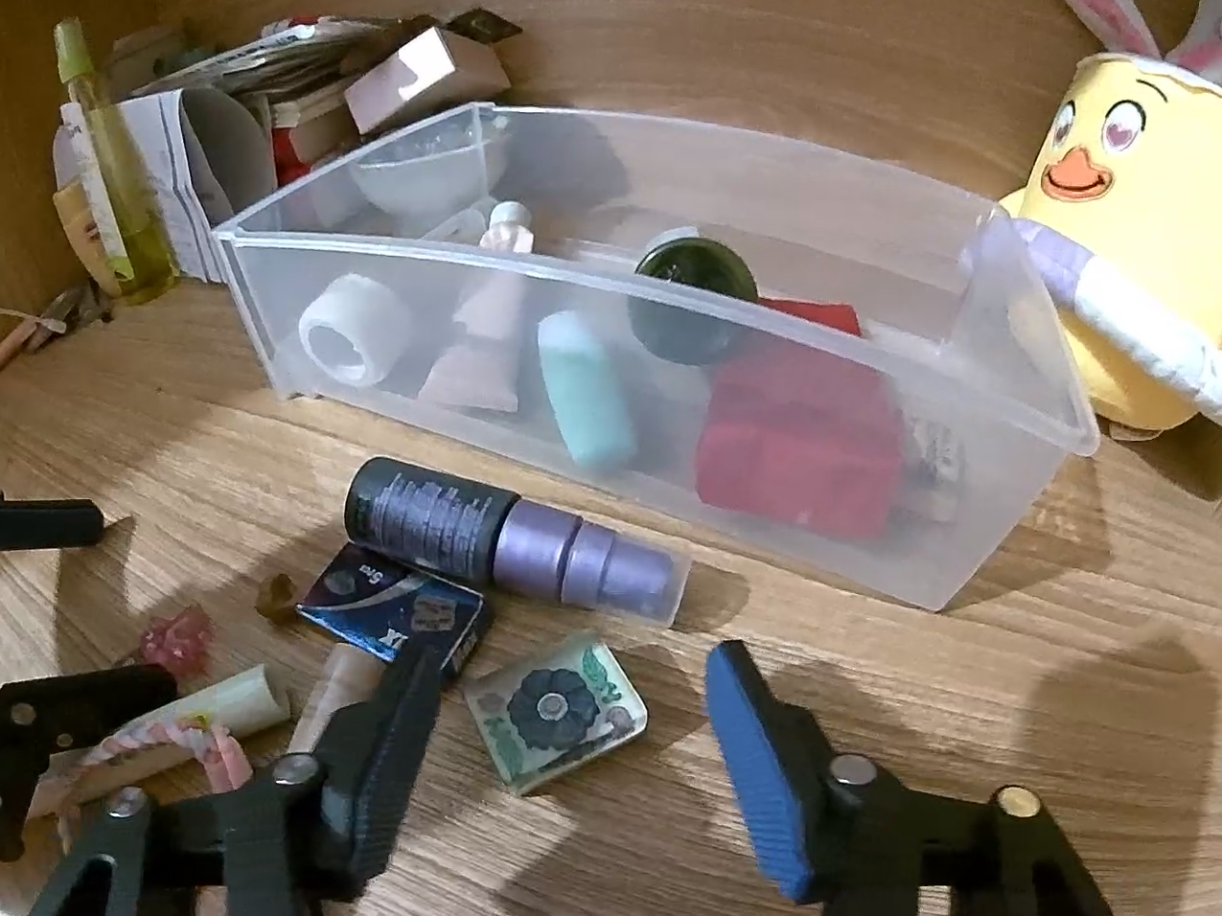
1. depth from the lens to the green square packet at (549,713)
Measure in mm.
122 millimetres
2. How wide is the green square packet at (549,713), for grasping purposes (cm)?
3.4 centimetres
